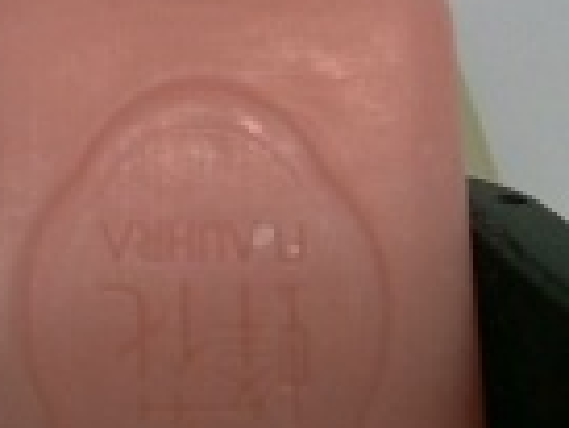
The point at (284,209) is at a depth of 8.1 cm.
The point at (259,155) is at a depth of 8.2 cm.
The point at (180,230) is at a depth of 7.9 cm.
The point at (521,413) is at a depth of 8.6 cm.
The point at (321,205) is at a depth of 8.2 cm.
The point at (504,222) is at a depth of 9.3 cm.
